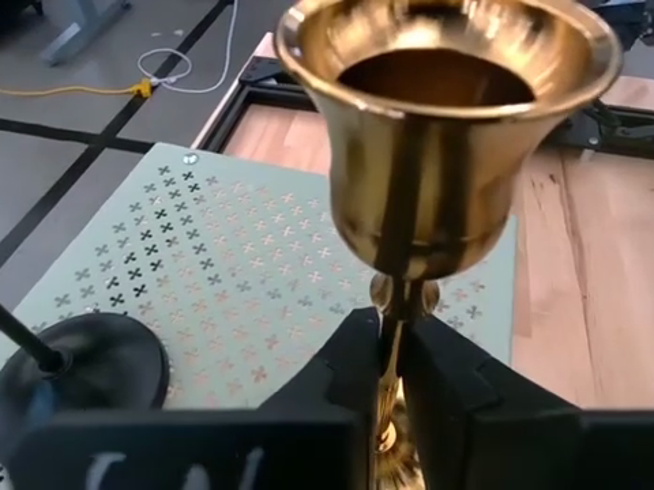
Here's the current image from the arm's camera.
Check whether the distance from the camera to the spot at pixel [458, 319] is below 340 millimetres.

yes

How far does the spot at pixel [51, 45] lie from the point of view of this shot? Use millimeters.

2311

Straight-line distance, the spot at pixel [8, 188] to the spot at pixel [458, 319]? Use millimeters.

1977

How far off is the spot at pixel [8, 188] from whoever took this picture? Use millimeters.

1711

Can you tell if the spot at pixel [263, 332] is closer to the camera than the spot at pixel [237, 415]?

no

